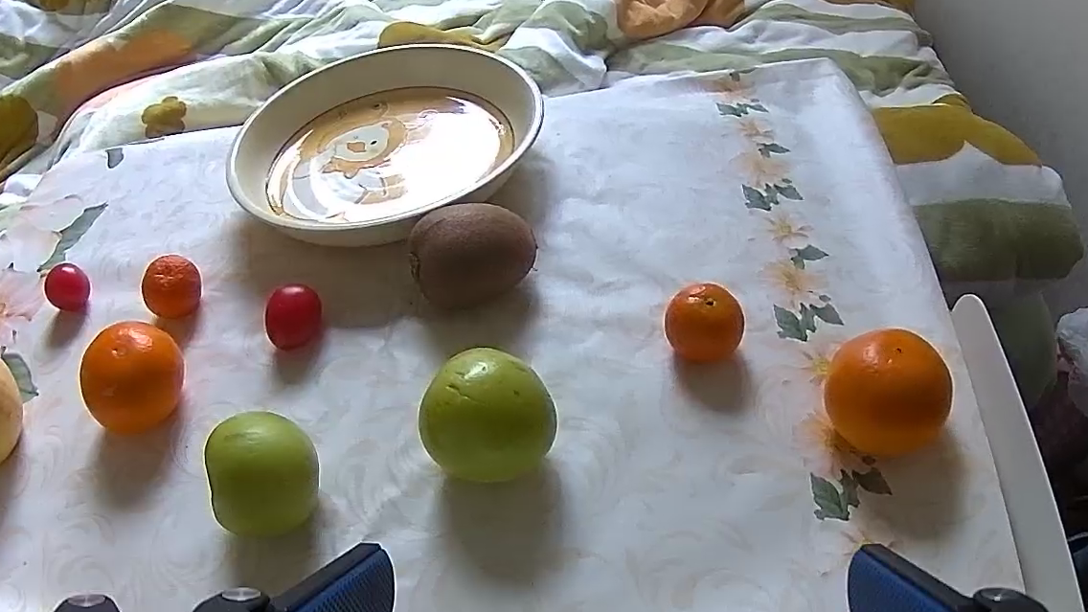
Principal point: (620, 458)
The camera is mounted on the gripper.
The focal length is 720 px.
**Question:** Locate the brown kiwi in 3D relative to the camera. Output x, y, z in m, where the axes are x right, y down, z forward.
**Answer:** [-0.067, -0.062, 0.323]

